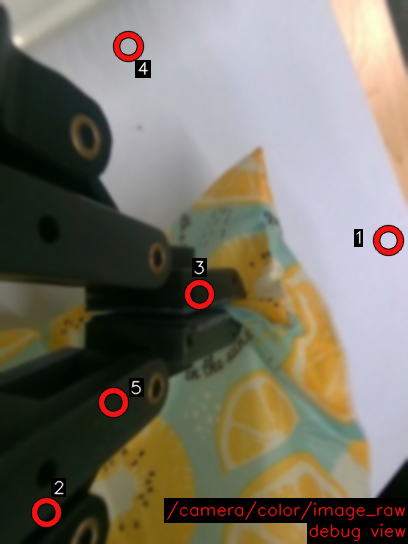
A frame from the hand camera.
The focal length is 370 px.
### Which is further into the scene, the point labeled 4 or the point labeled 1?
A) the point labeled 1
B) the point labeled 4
A

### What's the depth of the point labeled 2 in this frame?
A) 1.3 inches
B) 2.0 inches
B

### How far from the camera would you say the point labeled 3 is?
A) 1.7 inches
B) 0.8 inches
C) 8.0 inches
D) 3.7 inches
D

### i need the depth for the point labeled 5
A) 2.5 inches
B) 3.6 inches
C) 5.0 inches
A

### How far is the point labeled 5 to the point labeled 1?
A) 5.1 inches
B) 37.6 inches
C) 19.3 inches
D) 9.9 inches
D

